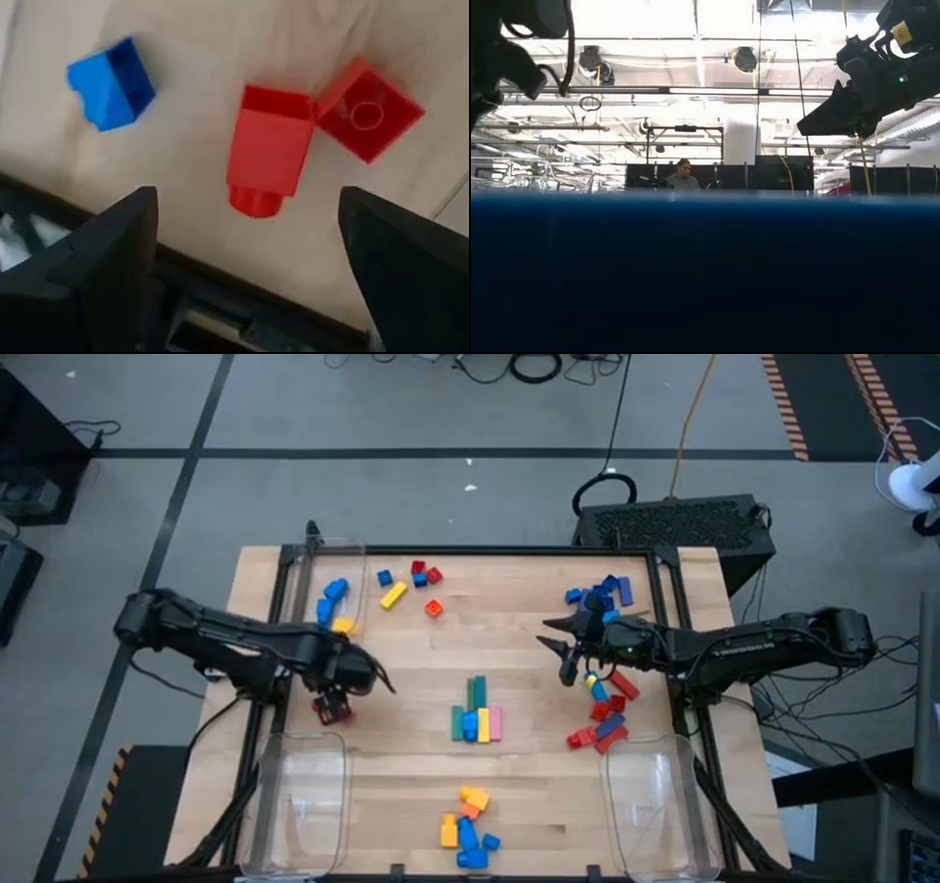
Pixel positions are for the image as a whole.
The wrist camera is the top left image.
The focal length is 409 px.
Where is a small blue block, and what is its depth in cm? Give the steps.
Position in the image: (112, 85)
Opposite edges: (96, 53), (130, 123)
Size in pixels = √((130 - 96)² + (123 - 53)²) = 78 px
True size ≈ 3.3 cm
Distance = focal length × true size / size in pixels = 409 × 3.3 / 78 = 17.3 cm
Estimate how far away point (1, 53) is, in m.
0.206
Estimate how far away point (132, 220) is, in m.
0.085
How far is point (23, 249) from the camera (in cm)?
22.8
